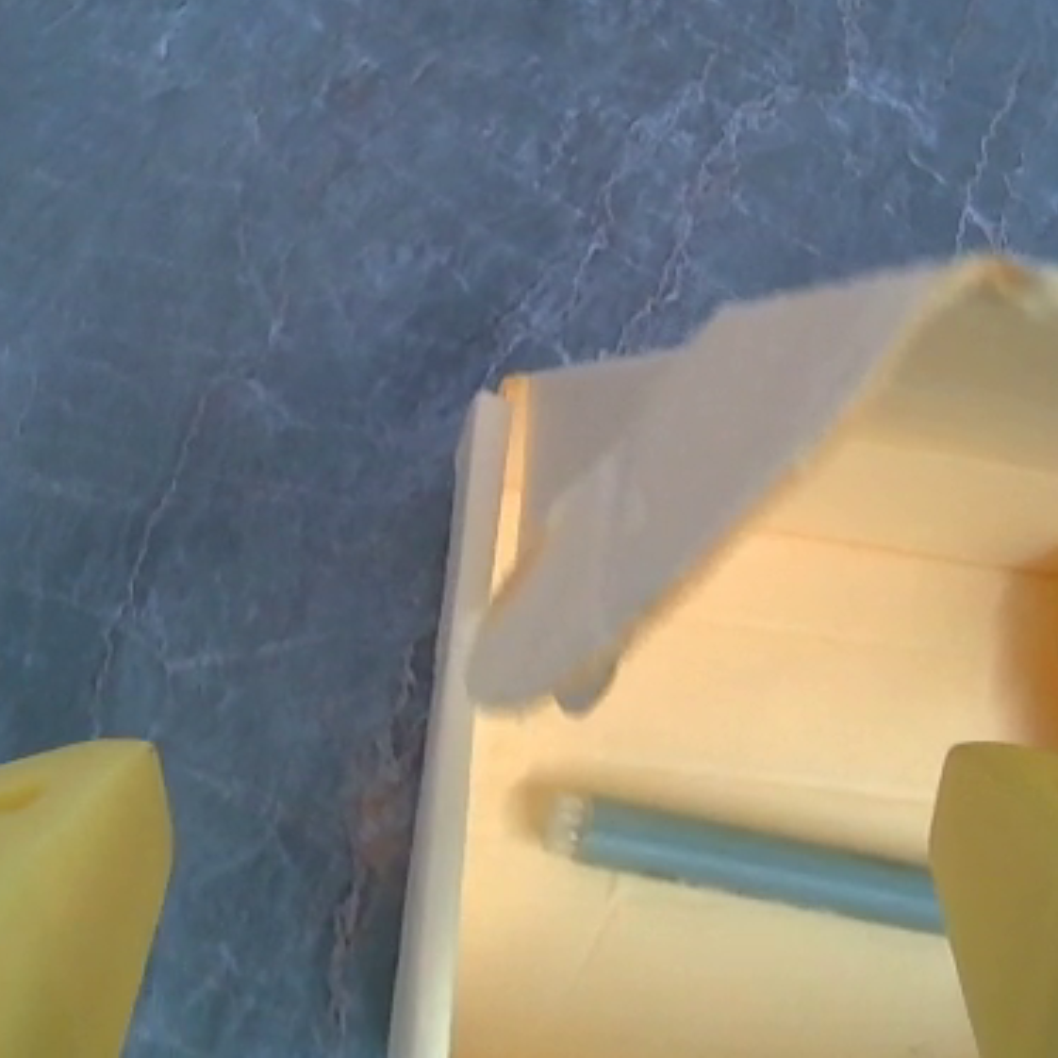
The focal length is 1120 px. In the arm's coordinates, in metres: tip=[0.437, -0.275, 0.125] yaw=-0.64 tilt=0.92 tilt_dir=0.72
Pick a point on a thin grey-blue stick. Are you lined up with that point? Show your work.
Thin grey-blue stick: pixel (609, 833)
Going straight down, the gripper lands at: (395, 854)
Gap right in the picture: about 0.036 m
Gap up in the picture: about 0.003 m
Picture right, in the arm's axes = (cos(yaw), sin(yaw)) = (cos(-0.64), sin(-0.64)) = (0.802, -0.597)
Picture up, in the arm's axes = (-sin(yaw), cos(yaw)) = (0.597, 0.802)
Move = gap right * picture right + gap up * picture up = 0.036 * (0.802, -0.597) + 0.003 * (0.597, 0.802) = (0.031, -0.019) m
Target = tip + move = (0.437, -0.275) + (0.031, -0.019) = (0.468, -0.294) m
Distance to move = sqrt(0.031^2 + (-0.019)^2) = 0.036 m
Lined up (within 0.02 m)? 0.036 >= 0.02, so no
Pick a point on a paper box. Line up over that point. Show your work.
Paper box: pixel (867, 592)
Going straight down, the gripper lands at: (395, 854)
Gap right in the picture: about 0.093 m
Gap up in the picture: about 0.049 m
Picture right, in the arm's axes = (cos(yaw), sin(yaw)) = (cos(-0.64), sin(-0.64)) = (0.802, -0.597)
Picture up, in the arm's axes = (-sin(yaw), cos(yaw)) = (0.597, 0.802)
Move = gap right * picture right + gap up * picture up = 0.093 * (0.802, -0.597) + 0.049 * (0.597, 0.802) = (0.104, -0.016) m
Target = tip + move = (0.437, -0.275) + (0.104, -0.016) = (0.541, -0.291) m
Distance to move = sqrt(0.104^2 + (-0.016)^2) = 0.105 m
Already lined up (within 0.02 m)? 0.105 >= 0.02, so no
